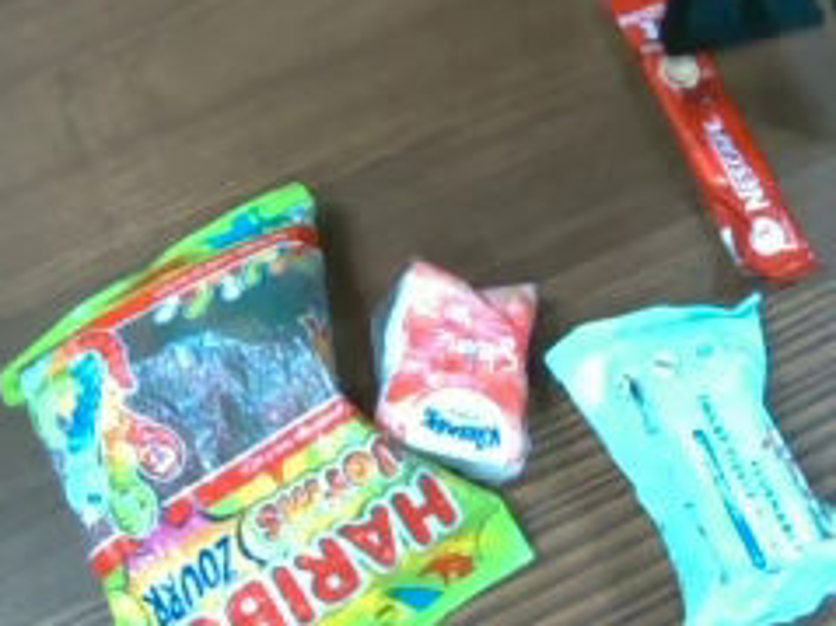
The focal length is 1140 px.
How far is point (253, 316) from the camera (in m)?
0.407
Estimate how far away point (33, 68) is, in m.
0.506
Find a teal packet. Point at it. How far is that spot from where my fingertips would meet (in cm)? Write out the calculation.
Where the fingertips would meet: pixel (380, 624), depth ≈ 9.5 cm
Teal packet: pixel (662, 365), depth ≈ 40.3 cm
Ahead = object depth - fingertip depth = 40.3 - 9.5 = 30.8 cm
Right of the fingertips ≈ 9.7 cm
Down from the fingertips ≈ 1.7 cm
Straight-line distance = sqrt(ahead^2 + right^2 + down^2) = sqrt(30.8^2 + 9.7^2 + 1.7^2) = 32.3 cm
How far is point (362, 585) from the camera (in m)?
0.384
